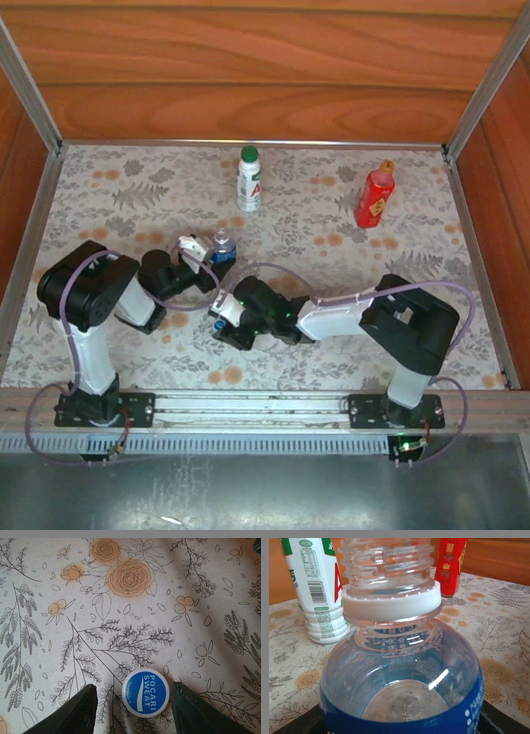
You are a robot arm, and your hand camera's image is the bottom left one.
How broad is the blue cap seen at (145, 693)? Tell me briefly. Somewhere near 2.9 centimetres.
